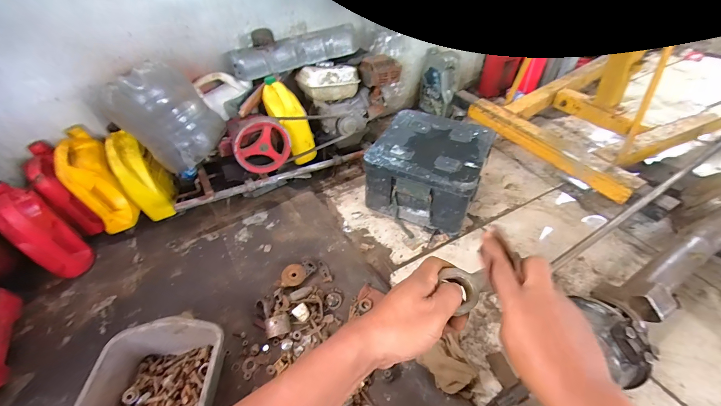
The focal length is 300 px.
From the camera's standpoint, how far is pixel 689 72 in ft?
5.381

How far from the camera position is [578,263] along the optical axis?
36.13 inches

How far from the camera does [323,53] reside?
40.52 inches

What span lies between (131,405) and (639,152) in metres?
1.612

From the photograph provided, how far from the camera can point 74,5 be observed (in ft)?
2.206

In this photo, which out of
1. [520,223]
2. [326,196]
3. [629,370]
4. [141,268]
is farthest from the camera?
[326,196]

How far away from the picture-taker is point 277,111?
0.974 metres

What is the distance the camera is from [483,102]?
4.101 ft

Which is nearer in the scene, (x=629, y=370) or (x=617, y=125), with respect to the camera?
(x=629, y=370)

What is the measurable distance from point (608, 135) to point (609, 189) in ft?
1.812

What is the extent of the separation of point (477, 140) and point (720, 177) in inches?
25.25

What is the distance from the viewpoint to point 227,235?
3.319ft

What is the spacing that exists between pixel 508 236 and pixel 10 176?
4.963 ft

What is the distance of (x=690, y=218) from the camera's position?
82.9 centimetres

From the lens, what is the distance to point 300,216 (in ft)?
3.482

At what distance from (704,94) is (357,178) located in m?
1.819

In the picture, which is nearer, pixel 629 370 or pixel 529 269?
pixel 529 269

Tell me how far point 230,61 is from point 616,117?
140.9 centimetres

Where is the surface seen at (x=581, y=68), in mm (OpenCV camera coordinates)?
(1050, -637, 1439)

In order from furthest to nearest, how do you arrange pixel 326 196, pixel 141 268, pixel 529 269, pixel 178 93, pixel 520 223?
pixel 326 196
pixel 520 223
pixel 141 268
pixel 178 93
pixel 529 269

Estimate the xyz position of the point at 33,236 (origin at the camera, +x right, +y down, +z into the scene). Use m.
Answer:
(-0.835, 0.085, 0.775)

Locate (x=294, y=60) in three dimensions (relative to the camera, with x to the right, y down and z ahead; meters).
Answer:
(-0.219, -0.472, 1.005)

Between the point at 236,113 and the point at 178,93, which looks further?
the point at 236,113
